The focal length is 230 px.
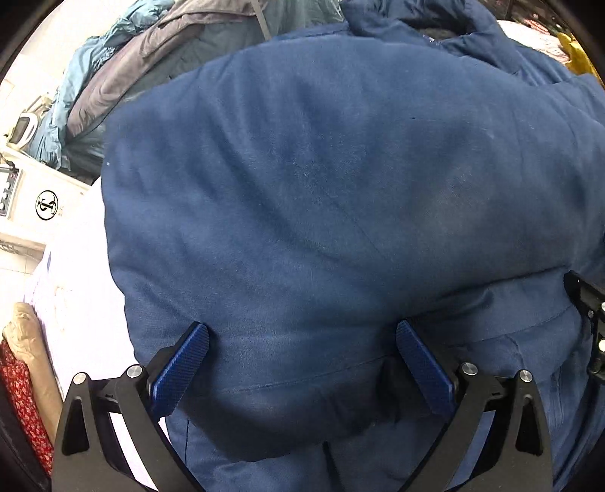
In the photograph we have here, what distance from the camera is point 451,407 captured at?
0.164 ft

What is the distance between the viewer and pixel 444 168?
98mm

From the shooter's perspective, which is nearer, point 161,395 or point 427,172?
point 161,395

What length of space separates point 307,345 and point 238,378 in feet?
0.137

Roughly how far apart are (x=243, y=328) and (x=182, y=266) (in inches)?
1.91

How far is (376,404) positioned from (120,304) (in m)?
0.220

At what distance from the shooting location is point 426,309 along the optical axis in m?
0.109

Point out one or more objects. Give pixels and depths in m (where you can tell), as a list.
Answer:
- pale sheet [76, 288]
- red floral cloth [23, 397]
- padded blue jacket [321, 197]: 0.111 m

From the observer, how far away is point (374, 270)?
0.107 meters

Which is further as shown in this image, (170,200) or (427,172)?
(170,200)

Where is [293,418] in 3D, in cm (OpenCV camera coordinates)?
(-0.4, 8.7, 10.2)

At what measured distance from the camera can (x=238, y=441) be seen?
0.098 metres

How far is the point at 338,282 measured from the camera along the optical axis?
0.357 ft

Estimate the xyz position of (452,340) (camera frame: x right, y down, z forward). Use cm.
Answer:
(8.3, 4.7, 10.0)

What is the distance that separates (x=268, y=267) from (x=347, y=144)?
7.4cm

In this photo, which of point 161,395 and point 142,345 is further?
point 142,345

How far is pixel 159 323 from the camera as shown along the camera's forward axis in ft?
0.378

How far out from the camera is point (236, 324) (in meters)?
0.112
